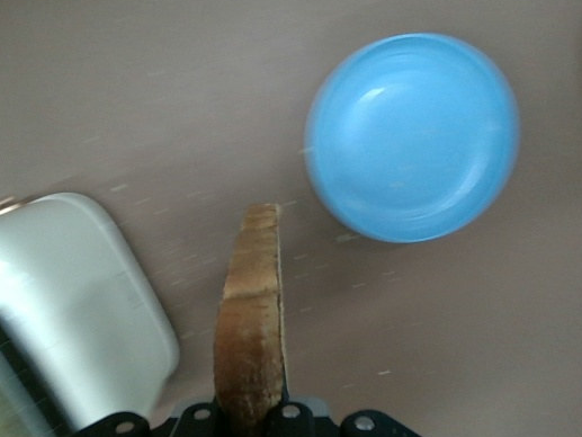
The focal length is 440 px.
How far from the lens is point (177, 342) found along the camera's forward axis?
48.2cm

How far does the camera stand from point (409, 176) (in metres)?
0.444

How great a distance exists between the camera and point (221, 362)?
13.1 cm

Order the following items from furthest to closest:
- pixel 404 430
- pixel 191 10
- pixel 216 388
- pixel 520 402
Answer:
1. pixel 520 402
2. pixel 191 10
3. pixel 216 388
4. pixel 404 430

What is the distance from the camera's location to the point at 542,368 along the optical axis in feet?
1.664

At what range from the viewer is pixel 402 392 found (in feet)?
1.665

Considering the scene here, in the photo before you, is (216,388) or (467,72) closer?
(216,388)

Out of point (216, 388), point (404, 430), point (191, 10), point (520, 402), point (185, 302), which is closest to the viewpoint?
point (404, 430)

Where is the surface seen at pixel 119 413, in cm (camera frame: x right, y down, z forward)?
(-4.5, 5.1, 11.3)

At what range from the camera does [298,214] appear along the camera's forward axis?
0.457 m

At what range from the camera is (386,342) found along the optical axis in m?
0.493

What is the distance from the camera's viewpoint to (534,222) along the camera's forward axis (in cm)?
46.9

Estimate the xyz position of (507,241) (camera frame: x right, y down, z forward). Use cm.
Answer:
(23.3, 2.5, 47.2)

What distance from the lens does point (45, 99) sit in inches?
16.57

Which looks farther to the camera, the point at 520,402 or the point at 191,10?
the point at 520,402

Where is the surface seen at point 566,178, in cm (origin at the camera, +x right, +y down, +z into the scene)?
(29.0, -4.2, 45.9)

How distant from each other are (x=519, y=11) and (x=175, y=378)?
20.71 inches

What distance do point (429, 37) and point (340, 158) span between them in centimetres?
13.7

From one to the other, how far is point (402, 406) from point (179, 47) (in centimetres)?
46.1

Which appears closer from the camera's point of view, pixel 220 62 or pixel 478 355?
pixel 220 62

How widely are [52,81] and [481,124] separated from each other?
16.67 inches

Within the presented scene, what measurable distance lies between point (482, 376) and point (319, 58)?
1.310ft

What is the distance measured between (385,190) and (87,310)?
0.970ft
